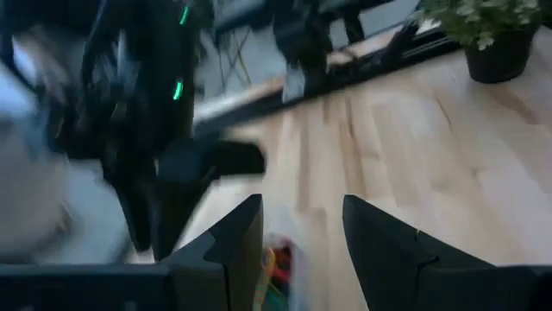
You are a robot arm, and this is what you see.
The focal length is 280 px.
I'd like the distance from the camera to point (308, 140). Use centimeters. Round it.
Approx. 49cm.
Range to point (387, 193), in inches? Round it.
Approx. 14in.
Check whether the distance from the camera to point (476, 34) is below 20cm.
No.
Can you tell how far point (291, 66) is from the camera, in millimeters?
Approx. 558mm.
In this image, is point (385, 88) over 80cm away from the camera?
No.
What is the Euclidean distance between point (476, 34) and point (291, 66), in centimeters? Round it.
Approx. 32cm.
